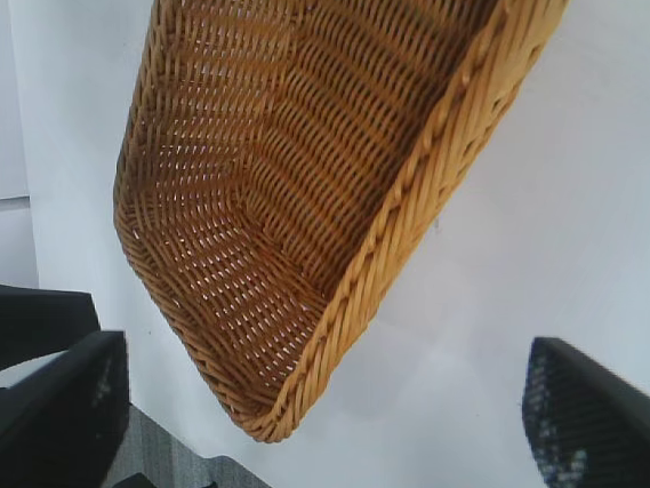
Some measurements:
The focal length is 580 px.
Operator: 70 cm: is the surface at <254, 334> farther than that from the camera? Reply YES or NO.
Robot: NO
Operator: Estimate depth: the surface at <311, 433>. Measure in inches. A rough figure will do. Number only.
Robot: 16
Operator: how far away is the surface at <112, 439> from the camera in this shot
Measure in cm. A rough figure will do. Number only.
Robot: 11
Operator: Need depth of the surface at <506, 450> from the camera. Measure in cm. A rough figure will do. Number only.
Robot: 29
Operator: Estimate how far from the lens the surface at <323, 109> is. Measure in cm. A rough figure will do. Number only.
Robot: 33
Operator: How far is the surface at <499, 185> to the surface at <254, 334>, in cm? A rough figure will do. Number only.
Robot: 16
